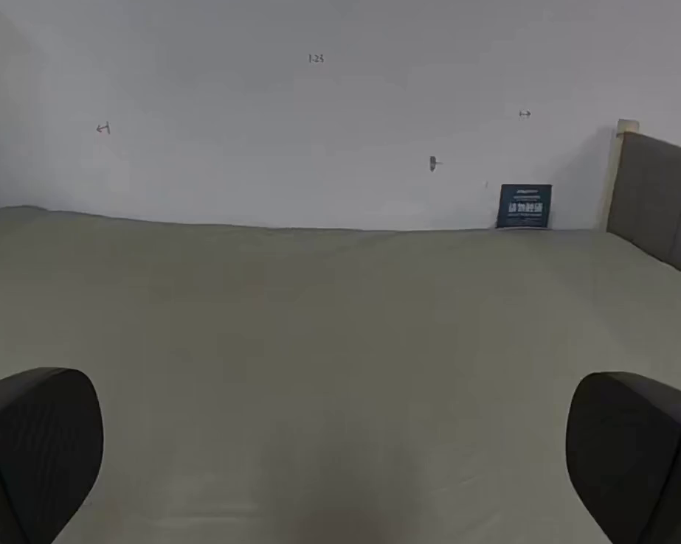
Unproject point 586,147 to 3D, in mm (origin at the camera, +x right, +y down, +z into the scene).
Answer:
(774, -349, 1120)

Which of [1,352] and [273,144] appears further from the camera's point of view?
[273,144]

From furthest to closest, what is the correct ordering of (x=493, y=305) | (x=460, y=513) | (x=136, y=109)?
(x=136, y=109)
(x=493, y=305)
(x=460, y=513)

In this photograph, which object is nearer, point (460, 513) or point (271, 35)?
point (460, 513)

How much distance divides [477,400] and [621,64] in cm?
112.5

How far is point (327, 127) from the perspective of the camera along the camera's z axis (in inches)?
42.49

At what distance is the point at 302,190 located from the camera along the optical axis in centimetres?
116.0

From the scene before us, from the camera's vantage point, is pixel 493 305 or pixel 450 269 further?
pixel 450 269

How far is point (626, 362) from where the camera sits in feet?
1.996

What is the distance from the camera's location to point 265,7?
91.9cm

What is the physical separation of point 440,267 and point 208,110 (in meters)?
0.738

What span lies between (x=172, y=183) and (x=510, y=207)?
1.015 m

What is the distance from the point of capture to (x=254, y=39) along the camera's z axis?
0.961 m

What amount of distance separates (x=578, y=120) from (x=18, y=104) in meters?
1.779

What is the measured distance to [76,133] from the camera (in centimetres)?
106.6

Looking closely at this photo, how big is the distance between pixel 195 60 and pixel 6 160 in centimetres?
79.0

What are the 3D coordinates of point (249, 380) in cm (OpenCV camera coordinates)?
(-13.4, 16.6, 61.2)

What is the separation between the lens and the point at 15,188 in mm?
1143

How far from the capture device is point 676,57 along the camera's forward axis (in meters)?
0.974

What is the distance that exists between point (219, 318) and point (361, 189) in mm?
593

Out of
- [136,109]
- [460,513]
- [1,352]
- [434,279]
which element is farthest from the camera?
[136,109]

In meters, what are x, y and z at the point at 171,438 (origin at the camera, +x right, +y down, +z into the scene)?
(-0.213, 0.225, 0.500)

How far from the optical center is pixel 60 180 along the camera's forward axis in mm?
1134
